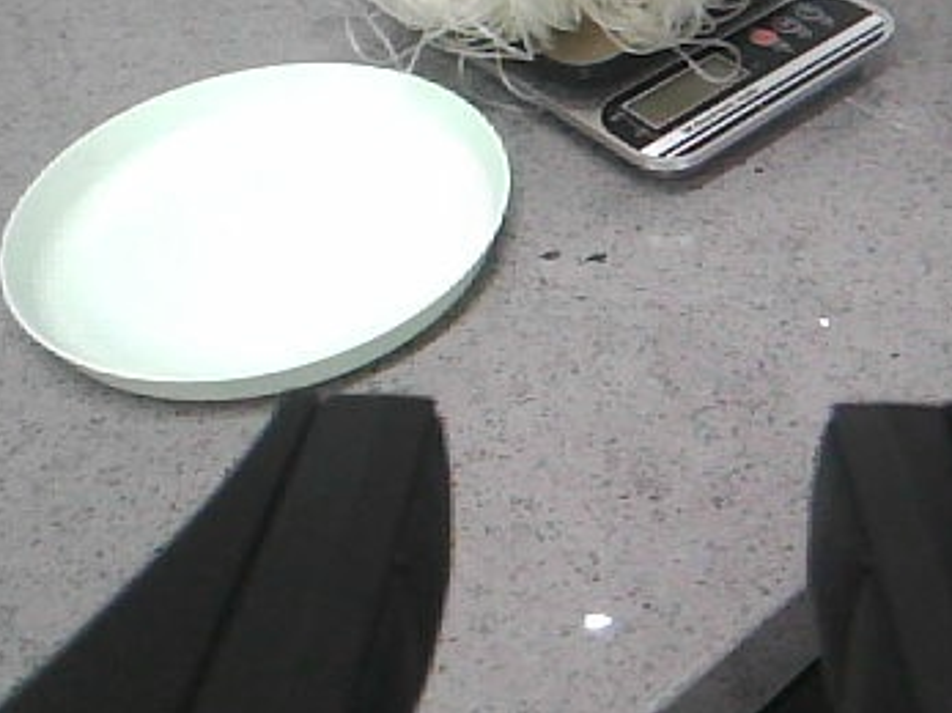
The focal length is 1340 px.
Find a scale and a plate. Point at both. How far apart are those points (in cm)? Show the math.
Scale: at (670, 111), depth ≈ 53.3 cm
Plate: at (262, 228), depth ≈ 51.2 cm
Offset in the image plane ≈ 16.3 cm
Depth offset = 53.3 - 51.2 = 2.1 cm
Distance = √(offset in the image plane² + depth offset²) = √(16.3² + 2.1²) = 16.4 cm
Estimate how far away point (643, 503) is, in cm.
40.9
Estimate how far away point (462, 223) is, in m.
0.499
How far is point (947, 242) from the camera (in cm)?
49.7
